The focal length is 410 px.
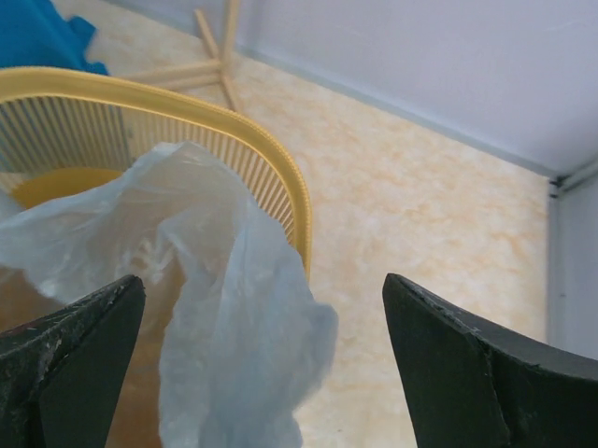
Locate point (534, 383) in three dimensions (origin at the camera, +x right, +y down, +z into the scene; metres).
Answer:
(0.038, 0.026, 0.066)

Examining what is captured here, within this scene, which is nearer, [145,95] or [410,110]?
[145,95]

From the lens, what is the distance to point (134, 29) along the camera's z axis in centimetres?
64.9

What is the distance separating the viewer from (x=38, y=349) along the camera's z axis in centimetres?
7.7

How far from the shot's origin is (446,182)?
68.4cm

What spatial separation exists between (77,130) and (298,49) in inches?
19.40

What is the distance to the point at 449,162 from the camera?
70.3 cm

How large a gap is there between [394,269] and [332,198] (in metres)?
0.138

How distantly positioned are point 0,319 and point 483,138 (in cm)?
75.3

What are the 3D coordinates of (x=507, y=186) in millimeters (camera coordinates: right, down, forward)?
(358, -65, 715)

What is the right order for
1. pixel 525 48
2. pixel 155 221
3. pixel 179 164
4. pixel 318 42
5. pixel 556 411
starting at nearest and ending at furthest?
pixel 556 411, pixel 179 164, pixel 155 221, pixel 525 48, pixel 318 42

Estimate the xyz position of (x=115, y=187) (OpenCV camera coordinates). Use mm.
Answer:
(-104, -21, 223)

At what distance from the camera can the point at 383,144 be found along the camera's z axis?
683mm

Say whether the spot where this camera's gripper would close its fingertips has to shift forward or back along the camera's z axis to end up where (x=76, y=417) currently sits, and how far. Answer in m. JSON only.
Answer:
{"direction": "back", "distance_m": 0.056}

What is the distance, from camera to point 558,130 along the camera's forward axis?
2.284ft

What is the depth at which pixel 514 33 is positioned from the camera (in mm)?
578

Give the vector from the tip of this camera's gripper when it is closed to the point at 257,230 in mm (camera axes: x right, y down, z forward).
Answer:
(-6, -19, 43)

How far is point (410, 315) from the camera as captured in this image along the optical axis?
12.2 centimetres

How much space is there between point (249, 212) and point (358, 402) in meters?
0.397

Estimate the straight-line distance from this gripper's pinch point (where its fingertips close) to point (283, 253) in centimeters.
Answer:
4.6

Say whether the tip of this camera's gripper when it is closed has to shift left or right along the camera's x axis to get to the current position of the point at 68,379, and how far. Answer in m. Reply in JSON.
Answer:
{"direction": "left", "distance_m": 0.039}

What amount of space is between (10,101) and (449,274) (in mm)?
571

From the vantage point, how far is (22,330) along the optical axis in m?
0.087

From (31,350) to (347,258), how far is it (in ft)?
1.710

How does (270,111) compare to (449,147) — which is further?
(449,147)

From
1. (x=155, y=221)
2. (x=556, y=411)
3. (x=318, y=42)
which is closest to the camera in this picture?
(x=556, y=411)

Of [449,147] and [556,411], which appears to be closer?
[556,411]
